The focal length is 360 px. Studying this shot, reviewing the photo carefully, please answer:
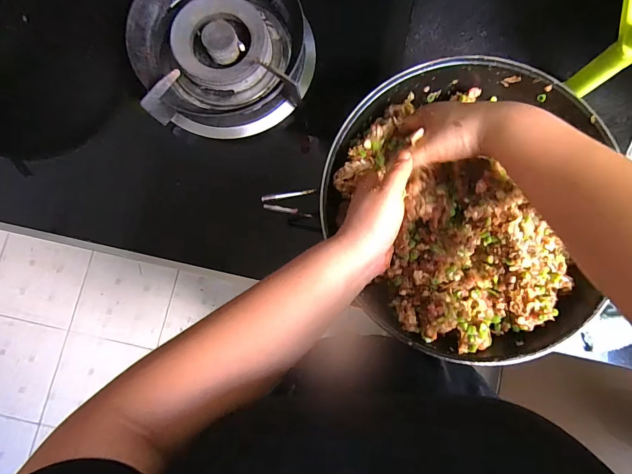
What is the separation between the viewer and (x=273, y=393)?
272 mm

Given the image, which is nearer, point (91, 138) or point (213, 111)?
point (213, 111)

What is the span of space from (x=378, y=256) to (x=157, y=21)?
0.42 metres

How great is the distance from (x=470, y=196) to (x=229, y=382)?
0.28 metres

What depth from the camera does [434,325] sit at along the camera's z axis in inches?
13.39

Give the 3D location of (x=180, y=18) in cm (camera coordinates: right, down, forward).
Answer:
(-16.5, -27.1, 44.8)

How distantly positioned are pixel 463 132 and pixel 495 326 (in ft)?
0.70

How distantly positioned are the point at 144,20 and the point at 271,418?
18.71 inches

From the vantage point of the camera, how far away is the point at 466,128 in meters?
0.30

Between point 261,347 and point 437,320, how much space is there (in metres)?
0.17

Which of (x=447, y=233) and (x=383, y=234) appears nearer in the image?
(x=383, y=234)

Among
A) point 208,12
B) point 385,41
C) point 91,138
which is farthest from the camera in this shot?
point 91,138

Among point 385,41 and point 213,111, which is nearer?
point 213,111

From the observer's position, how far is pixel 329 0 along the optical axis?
59.9 centimetres

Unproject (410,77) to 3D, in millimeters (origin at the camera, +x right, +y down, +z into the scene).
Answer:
(102, -170, 368)

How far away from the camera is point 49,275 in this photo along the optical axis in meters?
1.31

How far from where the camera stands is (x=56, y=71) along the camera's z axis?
597mm

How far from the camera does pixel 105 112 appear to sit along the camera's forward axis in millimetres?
685

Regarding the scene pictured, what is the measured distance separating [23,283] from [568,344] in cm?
159.2

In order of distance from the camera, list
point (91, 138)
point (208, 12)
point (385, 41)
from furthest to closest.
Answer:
point (91, 138), point (385, 41), point (208, 12)

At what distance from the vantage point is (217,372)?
0.832 ft

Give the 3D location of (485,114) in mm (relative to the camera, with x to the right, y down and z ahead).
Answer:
(142, -102, 282)

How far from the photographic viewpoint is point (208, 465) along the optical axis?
0.25 metres
